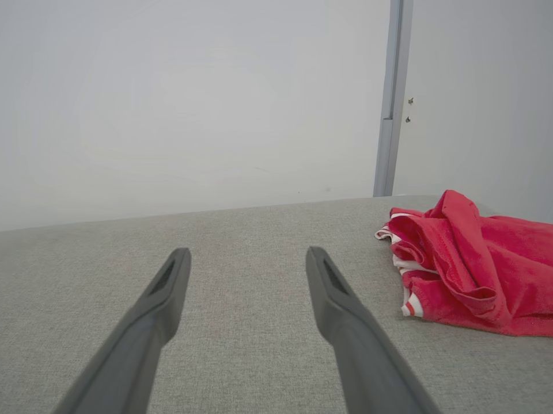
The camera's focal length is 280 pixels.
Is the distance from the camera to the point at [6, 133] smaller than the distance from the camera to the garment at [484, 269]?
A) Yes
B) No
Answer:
B) No
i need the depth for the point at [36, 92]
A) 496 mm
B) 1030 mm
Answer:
A) 496 mm
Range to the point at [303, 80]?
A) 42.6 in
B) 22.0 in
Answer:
B) 22.0 in
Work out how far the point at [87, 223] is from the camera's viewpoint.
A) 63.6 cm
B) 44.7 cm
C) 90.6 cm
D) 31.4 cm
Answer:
B) 44.7 cm
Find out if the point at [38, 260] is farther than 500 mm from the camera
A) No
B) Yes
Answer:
A) No
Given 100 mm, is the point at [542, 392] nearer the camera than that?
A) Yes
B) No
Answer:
B) No
